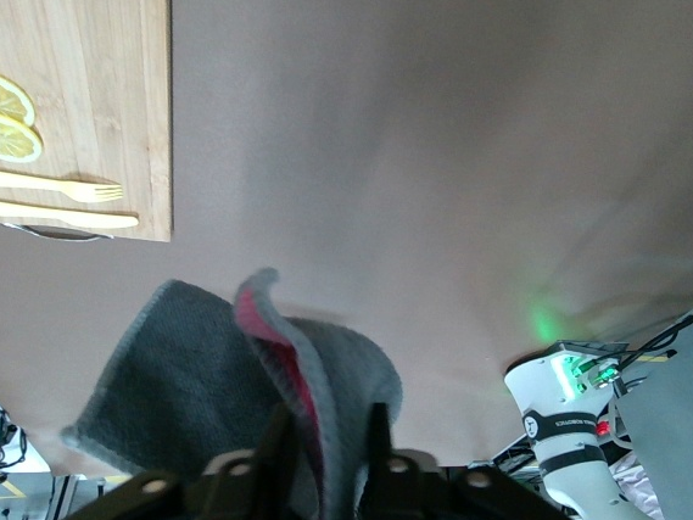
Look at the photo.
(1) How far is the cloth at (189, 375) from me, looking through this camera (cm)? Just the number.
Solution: 16.7
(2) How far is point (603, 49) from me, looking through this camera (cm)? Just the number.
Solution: 42.3
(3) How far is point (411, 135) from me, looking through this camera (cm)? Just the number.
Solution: 48.7
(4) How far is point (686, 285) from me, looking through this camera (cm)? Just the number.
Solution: 74.0
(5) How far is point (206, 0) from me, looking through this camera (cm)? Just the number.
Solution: 37.6
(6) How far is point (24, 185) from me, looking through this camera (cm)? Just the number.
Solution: 49.9
